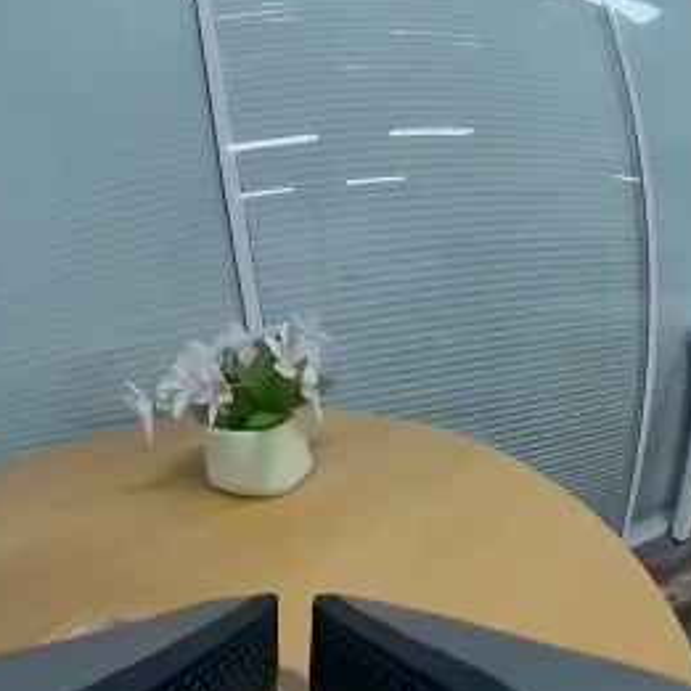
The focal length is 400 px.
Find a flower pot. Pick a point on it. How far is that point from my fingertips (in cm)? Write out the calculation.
Where the fingertips would meet: pixel (274, 591), depth ≈ 10.7 cm
Flower pot: pixel (266, 461), depth ≈ 42.4 cm
Ahead = object depth - fingertip depth = 42.4 - 10.7 = 31.7 cm
Right of the fingertips ≈ -2.9 cm
Down from the fingertips ≈ 1.0 cm
Total distance = sqrt(ahead^2 + right^2 + down^2) = sqrt(31.7^2 + (-2.9)^2 + 1.0^2) = 31.8 cm
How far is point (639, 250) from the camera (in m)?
0.855
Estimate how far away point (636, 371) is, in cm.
95.1
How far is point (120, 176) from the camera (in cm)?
71.2
